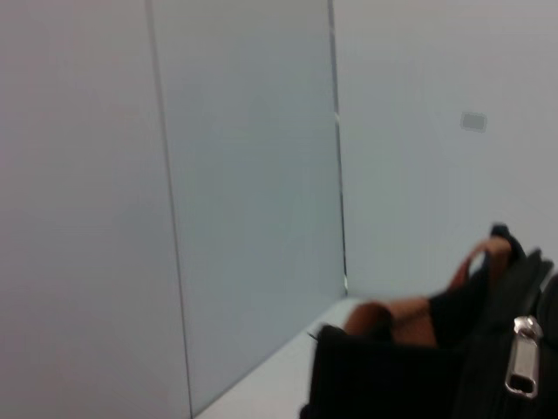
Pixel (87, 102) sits 429 millimetres from the camera.
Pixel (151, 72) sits 492 millimetres from the camera.
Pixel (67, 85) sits 412 millimetres from the camera.
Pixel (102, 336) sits 440 millimetres from the camera.
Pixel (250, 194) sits 632 millimetres from the camera.
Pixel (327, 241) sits 819 millimetres from the camera.
